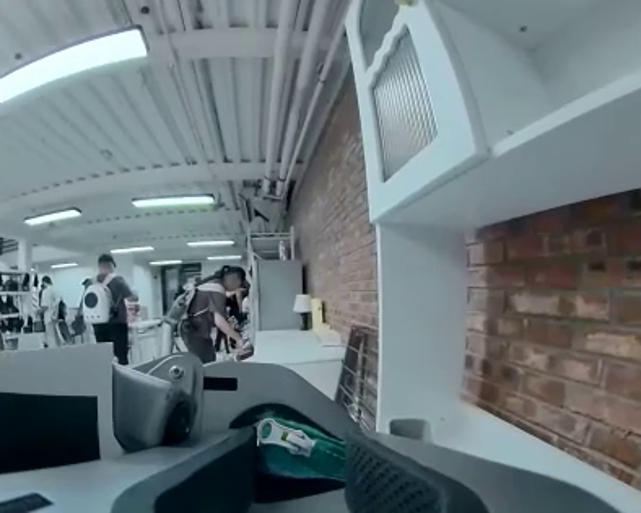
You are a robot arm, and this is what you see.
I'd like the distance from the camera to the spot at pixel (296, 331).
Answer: Looks like 2.34 m.
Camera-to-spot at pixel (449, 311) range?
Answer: Around 0.54 m.
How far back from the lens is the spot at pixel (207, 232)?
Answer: Maybe 3.77 m.
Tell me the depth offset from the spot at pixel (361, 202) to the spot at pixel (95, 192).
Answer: 1.33 m farther.
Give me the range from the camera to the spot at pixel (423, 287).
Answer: The depth is 0.53 m.
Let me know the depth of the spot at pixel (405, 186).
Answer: That's 0.40 m.
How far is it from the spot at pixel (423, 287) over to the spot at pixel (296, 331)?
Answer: About 1.98 m, straight-line.
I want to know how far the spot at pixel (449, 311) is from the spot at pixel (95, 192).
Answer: About 4.19 m apart.
